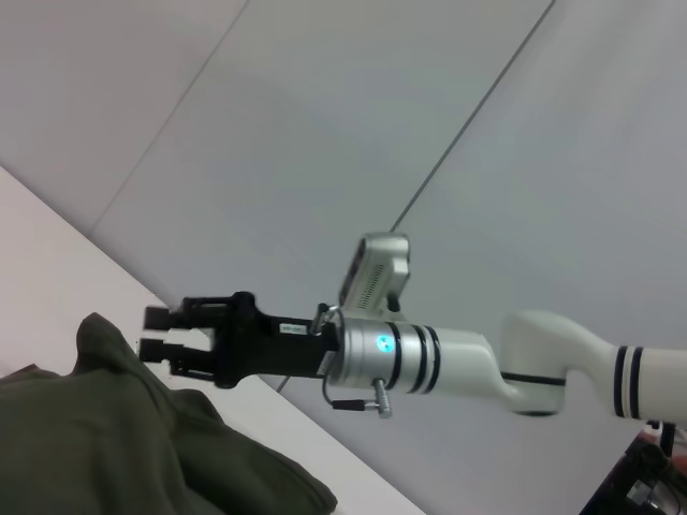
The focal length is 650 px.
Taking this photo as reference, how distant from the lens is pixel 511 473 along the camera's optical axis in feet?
2.711

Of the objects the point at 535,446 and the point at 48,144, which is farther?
the point at 48,144

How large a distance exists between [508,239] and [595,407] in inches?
9.16

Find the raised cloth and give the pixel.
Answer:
(108, 338)

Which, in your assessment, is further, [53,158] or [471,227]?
[53,158]

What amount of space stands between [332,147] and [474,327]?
0.314 meters

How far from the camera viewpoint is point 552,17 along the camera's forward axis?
85.9 centimetres

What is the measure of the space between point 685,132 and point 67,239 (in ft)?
2.690

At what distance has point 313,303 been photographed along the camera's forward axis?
2.934ft

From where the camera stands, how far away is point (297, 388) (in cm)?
88.7

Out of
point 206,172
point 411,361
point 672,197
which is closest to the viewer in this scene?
point 411,361

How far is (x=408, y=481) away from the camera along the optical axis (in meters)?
0.848

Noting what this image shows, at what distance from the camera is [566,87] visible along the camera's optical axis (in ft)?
2.787

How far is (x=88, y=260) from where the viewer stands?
888mm

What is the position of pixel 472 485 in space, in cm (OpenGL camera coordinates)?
(17.3, -28.3, -83.3)

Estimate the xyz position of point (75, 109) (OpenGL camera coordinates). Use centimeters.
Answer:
(-39.7, 23.3, -100.5)

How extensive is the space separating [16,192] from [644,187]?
85.7 cm

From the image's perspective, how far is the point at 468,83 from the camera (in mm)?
876
